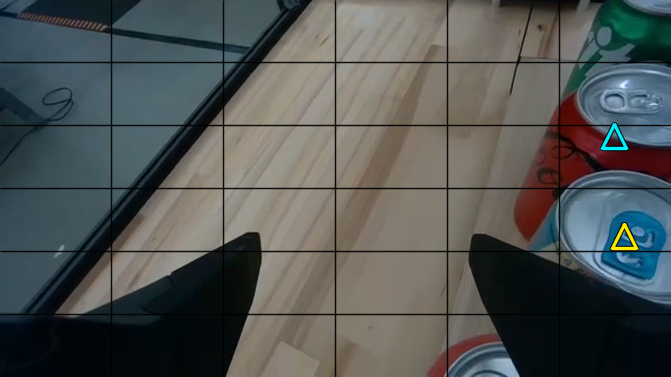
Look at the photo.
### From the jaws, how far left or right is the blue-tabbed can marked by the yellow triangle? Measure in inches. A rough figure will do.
4 inches right

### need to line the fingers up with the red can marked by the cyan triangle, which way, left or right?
Right

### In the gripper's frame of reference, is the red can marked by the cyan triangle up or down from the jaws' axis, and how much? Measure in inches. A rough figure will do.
1 inch up

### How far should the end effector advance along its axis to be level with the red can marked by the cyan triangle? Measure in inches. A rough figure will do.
2 inches

